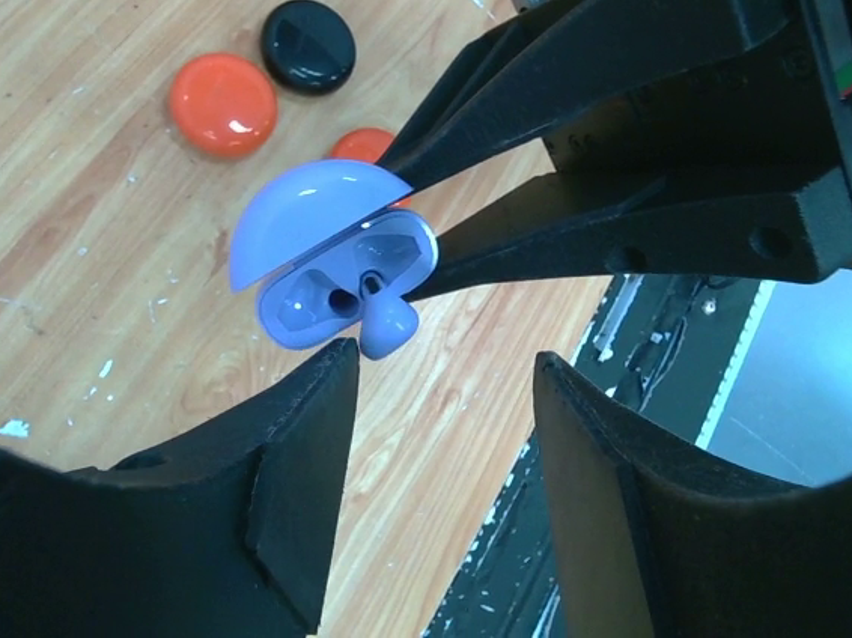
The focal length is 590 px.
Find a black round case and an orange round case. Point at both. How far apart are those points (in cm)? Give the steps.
Black round case: at (309, 47), depth ≈ 29.6 cm
Orange round case: at (225, 106), depth ≈ 27.5 cm
Difference in the image plane ≈ 5.0 cm
Depth difference = 29.6 - 27.5 = 2.1 cm
Total distance = √(difference in the image plane² + depth difference²) = √(5.0² + 2.1²) = 5.4 cm
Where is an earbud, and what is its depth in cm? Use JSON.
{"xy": [390, 324], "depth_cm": 13.7}
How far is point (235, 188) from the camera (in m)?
0.293
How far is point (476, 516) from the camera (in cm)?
33.4
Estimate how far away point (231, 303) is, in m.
0.288
